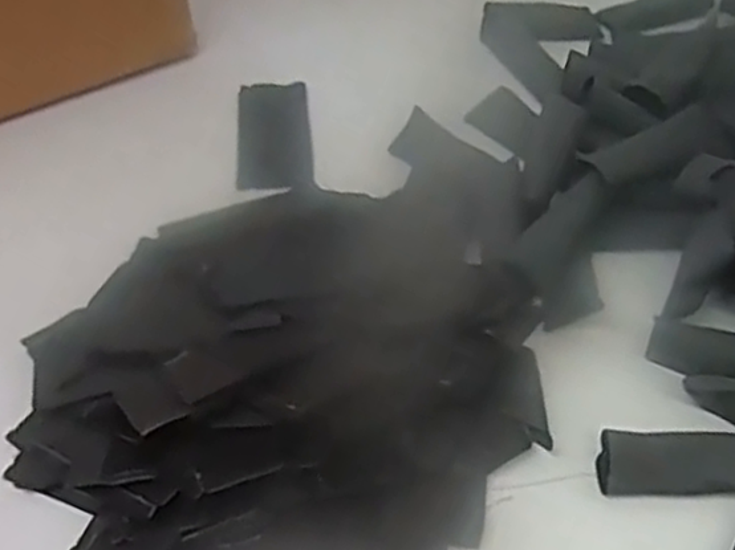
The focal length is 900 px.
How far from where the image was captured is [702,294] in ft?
1.838

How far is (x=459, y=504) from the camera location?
0.492 metres

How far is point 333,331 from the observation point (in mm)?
524

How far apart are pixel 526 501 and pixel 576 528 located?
3.1 centimetres

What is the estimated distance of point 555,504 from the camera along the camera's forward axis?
0.503m

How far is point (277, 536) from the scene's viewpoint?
477 mm

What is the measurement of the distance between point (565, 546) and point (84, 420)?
0.283 metres

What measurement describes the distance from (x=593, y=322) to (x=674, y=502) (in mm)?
128

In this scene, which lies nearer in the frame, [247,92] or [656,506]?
[656,506]

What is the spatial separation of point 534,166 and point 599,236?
6.8cm

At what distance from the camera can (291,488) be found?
48.6 cm

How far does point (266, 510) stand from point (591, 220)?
29.8 cm

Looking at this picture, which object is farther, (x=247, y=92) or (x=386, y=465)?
(x=247, y=92)

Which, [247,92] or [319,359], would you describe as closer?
[319,359]

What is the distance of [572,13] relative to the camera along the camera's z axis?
0.804m

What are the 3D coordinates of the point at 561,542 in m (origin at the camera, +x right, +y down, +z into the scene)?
(0.108, 0.149, 0.490)

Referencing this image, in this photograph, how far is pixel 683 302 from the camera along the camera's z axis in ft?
1.852

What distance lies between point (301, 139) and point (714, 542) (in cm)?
42.4

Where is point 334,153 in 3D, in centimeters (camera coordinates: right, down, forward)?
(-2.4, -9.4, 70.3)

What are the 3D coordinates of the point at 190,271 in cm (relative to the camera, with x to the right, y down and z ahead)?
(-11.2, -0.2, 58.5)

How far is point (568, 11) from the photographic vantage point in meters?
0.803
